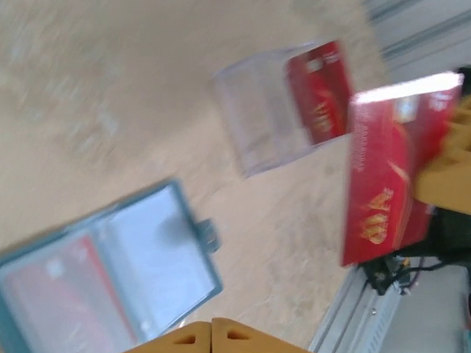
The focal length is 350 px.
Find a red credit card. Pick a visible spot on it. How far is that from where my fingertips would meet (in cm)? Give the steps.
Where the fingertips would meet: pixel (209, 334), depth ≈ 9.4 cm
Red credit card: pixel (317, 75), depth ≈ 34.4 cm
Ahead = object depth − fingertip depth = 34.4 − 9.4 = 25.0 cm
Right of the fingertips ≈ 11.1 cm
Down from the fingertips ≈ -16.9 cm
Straight-line distance = √(ahead² + right² + down²) = √(25.0² + 11.1² + (-16.9)²) = 32.2 cm
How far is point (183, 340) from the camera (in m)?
0.08
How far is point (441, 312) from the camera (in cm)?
66.7
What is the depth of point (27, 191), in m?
0.21
